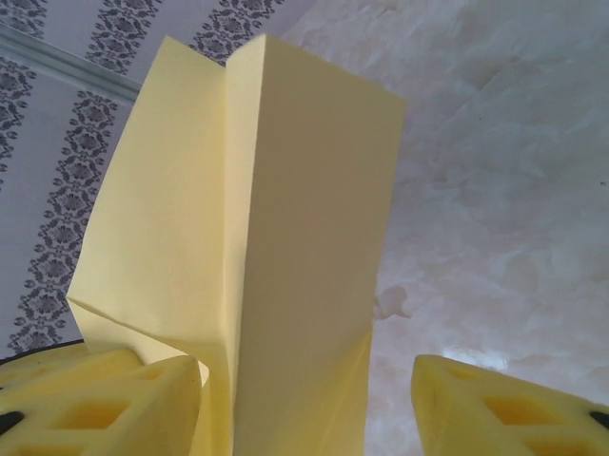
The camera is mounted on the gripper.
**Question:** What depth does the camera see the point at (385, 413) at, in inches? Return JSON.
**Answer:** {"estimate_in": 11.3}

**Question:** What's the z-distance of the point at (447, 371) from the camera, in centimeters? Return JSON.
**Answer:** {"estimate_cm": 7.9}

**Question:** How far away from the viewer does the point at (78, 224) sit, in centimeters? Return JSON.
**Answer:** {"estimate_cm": 64.4}

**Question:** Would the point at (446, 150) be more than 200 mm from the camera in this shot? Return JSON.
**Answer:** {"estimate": true}

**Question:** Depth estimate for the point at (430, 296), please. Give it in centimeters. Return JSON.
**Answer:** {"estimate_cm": 28.1}

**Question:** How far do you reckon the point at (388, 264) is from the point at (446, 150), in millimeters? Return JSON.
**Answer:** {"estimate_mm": 104}

